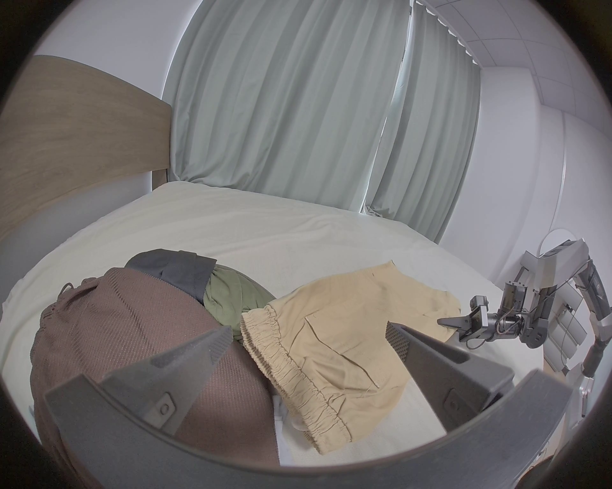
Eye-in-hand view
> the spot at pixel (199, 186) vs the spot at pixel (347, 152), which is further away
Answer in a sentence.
The spot at pixel (347, 152) is farther.
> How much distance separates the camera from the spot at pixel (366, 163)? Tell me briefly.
Around 115.5cm.
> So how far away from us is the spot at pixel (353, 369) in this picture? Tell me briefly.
Looks like 13.5cm.
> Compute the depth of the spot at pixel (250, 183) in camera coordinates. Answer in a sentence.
That's 101.8cm.
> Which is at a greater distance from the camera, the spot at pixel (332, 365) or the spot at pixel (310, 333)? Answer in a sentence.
The spot at pixel (310, 333) lies farther out.
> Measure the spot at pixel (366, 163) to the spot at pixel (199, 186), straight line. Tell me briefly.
Roughly 116.7cm.
